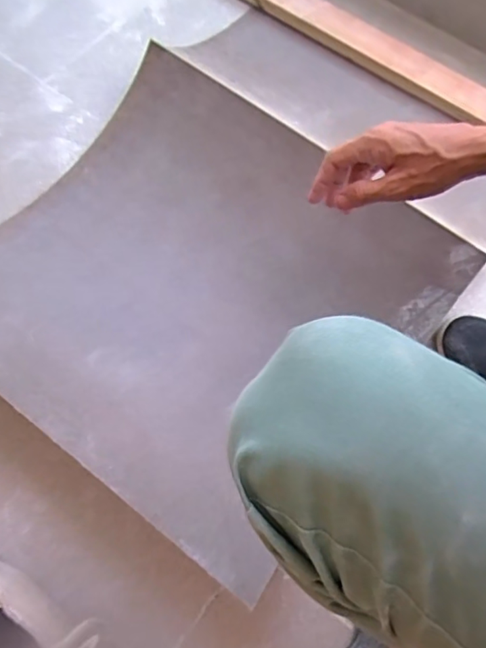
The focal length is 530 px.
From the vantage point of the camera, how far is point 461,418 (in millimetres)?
216

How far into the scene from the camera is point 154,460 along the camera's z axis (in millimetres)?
486

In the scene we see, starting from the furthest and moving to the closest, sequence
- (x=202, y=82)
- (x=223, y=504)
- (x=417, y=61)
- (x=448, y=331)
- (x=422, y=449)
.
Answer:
(x=417, y=61)
(x=202, y=82)
(x=448, y=331)
(x=223, y=504)
(x=422, y=449)

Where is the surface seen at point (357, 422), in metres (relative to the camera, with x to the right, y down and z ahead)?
(0.045, 0.040, 0.209)

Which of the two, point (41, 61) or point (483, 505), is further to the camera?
point (41, 61)

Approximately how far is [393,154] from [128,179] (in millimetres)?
361

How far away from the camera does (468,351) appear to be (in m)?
0.587

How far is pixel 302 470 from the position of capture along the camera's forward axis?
21.3 cm

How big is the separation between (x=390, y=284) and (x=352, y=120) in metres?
0.268

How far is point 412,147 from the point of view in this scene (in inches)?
17.57

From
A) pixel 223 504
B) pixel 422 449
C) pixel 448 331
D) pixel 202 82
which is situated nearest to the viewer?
pixel 422 449

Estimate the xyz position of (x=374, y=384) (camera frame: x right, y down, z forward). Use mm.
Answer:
(53, 25, 214)

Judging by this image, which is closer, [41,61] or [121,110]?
[121,110]

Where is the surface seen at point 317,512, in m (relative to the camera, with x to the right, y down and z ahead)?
(0.031, 0.079, 0.216)

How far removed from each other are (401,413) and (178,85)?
59.0cm

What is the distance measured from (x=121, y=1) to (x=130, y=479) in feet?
2.368

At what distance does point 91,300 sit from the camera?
610mm

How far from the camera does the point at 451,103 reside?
0.757m

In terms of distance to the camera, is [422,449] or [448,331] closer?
[422,449]

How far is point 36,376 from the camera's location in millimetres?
500

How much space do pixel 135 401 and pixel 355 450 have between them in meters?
0.363

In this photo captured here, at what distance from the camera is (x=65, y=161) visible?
2.311 feet

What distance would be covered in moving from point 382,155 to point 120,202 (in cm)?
35.4
